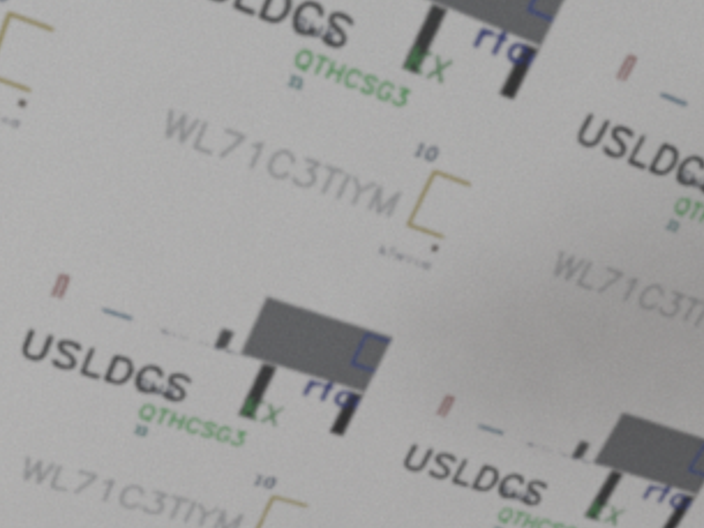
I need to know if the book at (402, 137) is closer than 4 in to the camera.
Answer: Nope.
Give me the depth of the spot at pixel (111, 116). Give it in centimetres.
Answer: 17.9 cm.
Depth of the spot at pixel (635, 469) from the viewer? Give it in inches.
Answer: 8.4 in.
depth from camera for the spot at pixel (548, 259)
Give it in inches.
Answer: 7.7 in.
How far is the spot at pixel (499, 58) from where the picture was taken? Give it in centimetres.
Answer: 17.9 cm.
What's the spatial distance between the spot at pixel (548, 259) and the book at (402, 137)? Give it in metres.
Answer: 0.030 m.
